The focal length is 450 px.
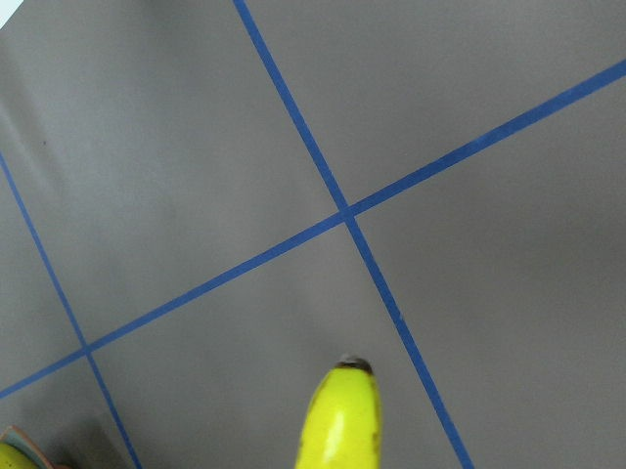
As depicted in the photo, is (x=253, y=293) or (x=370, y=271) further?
(x=253, y=293)

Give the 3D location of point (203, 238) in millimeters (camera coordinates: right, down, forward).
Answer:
(-115, 6, 475)

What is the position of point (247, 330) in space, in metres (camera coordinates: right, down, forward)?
(-0.068, 0.102, 0.470)

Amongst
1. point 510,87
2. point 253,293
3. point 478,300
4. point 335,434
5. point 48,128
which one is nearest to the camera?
point 335,434

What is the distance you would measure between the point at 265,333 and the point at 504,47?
0.332m

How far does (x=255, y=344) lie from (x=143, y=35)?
0.341 m

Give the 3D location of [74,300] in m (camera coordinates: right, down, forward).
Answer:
(-0.303, 0.086, 0.574)

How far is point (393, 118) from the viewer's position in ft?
1.233

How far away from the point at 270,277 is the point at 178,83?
0.715 feet

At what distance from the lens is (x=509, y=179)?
34.7cm

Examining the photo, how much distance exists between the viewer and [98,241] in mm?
540

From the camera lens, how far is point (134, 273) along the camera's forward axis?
524mm

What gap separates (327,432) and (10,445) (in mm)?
583

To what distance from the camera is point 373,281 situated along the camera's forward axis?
1.328 ft

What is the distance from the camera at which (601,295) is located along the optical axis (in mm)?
333

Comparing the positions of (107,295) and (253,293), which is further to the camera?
(107,295)

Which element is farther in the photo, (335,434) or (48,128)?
(48,128)

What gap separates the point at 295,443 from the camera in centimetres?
46.6

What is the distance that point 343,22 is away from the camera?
0.381m

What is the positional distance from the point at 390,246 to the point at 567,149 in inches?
6.02

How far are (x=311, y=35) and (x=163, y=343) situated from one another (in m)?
0.368

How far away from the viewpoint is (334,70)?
0.390 m

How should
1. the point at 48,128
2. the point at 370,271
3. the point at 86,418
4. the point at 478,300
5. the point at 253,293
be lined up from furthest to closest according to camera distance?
the point at 86,418, the point at 48,128, the point at 253,293, the point at 370,271, the point at 478,300
